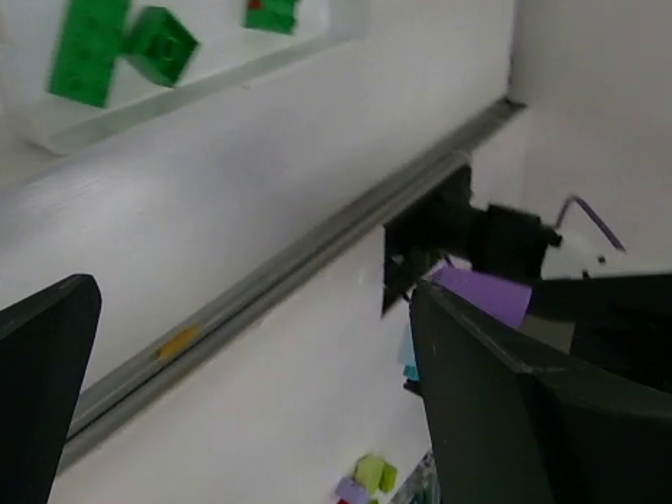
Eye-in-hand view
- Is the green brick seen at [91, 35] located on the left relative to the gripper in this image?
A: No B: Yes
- B
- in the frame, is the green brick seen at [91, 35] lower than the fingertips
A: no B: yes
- A
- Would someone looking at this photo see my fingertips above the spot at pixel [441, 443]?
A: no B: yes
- B
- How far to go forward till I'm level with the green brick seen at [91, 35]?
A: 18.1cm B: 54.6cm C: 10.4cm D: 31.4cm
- A
